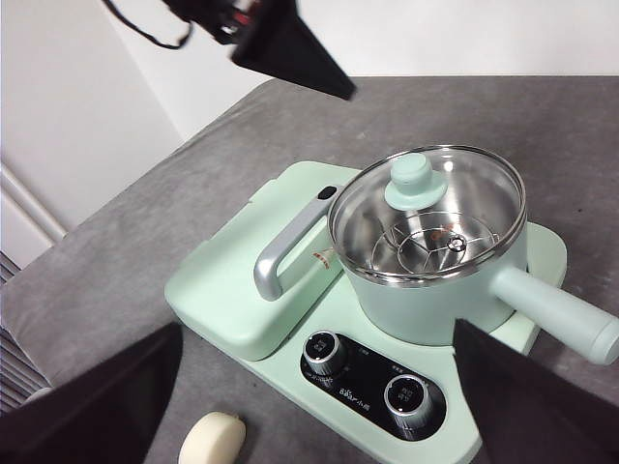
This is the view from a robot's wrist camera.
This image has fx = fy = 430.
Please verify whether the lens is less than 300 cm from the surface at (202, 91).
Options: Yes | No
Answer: Yes
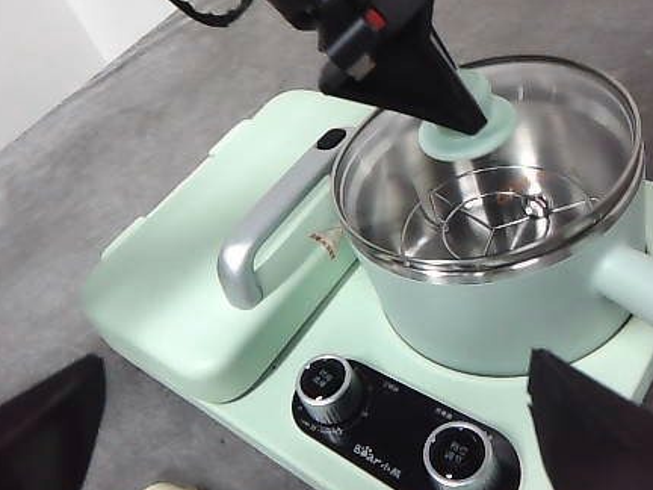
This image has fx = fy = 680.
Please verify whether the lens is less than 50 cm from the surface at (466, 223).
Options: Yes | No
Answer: Yes
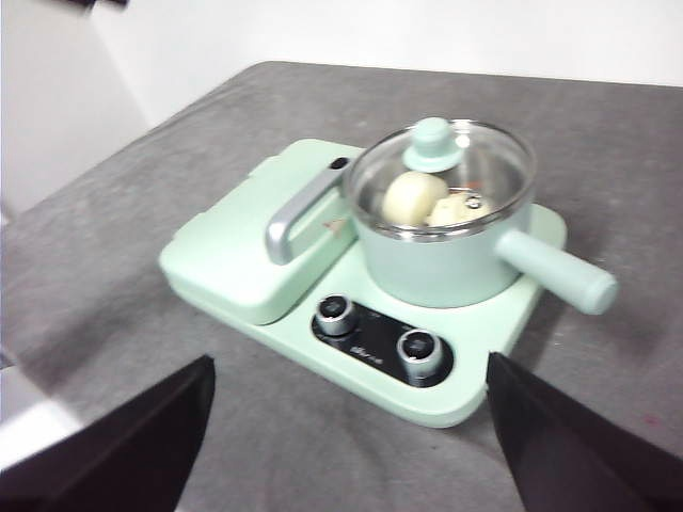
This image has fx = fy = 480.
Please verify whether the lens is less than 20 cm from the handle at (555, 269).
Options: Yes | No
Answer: No
